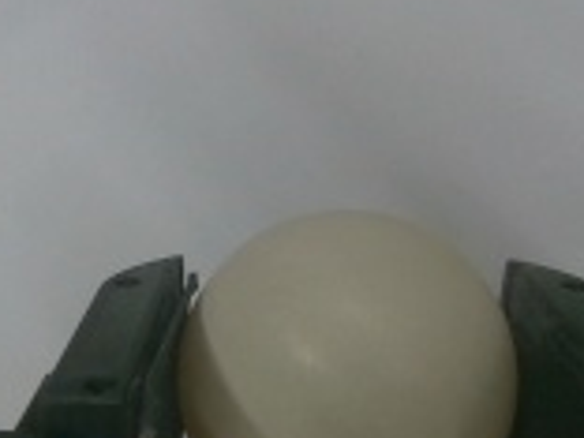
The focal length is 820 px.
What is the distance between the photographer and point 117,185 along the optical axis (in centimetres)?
18.2

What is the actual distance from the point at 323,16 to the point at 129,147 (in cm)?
5.8

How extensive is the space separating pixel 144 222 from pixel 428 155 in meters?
0.065

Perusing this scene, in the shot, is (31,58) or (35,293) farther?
(31,58)

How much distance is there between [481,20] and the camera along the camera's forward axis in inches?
8.02

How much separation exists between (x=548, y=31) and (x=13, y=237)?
135mm

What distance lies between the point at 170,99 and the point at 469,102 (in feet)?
0.228

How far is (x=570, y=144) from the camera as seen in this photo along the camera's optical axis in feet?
0.618

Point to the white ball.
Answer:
[342,406]

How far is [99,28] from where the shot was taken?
0.659 feet

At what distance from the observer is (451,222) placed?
180 millimetres

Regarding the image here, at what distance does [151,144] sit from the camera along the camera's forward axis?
0.187m

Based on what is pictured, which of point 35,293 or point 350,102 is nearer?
point 35,293

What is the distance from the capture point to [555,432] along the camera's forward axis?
0.265 ft

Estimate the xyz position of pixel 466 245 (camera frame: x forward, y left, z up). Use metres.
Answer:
(0.177, -0.037, -0.006)

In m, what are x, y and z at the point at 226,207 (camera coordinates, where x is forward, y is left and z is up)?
(0.180, 0.015, 0.002)

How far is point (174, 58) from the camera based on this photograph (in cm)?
19.7
